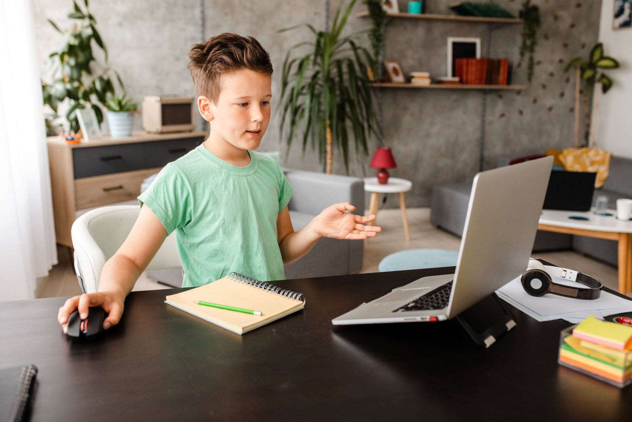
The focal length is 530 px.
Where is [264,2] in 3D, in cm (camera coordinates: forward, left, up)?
(470, 46, 183)

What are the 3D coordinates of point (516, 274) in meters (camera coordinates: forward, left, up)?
(1.03, -0.39, -0.12)

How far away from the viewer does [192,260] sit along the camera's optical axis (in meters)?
1.29

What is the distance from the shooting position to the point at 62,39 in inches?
157

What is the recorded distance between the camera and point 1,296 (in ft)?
8.39

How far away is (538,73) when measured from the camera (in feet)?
18.3

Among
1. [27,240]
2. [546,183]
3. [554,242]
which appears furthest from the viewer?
[554,242]

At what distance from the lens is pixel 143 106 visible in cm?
402

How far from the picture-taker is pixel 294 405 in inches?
27.6

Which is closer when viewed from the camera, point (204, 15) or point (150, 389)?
point (150, 389)

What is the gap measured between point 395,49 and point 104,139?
112 inches

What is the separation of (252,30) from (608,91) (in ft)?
12.2

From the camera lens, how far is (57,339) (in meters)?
0.88

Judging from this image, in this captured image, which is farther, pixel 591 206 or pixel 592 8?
pixel 592 8

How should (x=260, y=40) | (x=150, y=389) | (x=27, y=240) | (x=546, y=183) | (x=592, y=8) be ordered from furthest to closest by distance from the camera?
(x=592, y=8) → (x=260, y=40) → (x=27, y=240) → (x=546, y=183) → (x=150, y=389)

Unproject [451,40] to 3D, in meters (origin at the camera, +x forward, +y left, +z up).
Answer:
(5.20, -1.31, 1.65)

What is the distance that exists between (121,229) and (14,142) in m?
1.76

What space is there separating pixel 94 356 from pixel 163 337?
0.36 feet

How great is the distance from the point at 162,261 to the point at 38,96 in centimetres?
212

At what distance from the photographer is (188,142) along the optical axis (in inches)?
163

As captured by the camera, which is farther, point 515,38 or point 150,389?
point 515,38

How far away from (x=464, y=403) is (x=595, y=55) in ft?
18.8

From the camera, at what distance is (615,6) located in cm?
539
